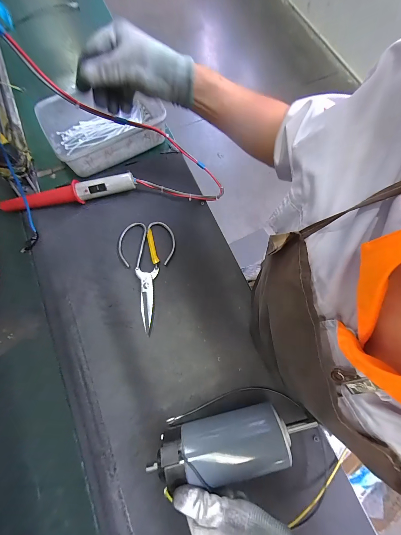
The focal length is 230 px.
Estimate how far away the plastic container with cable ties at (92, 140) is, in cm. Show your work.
Endpoints: (35, 116), (166, 115)
Physical size ≈ 27.1 cm
Size in pixels = √((166 − 35)² + (116 − 115)²) = 131 px
Distance from the camera = focal length × physical size ÷ size in pixels = 230 × 27.1 ÷ 131 = 47.6 cm
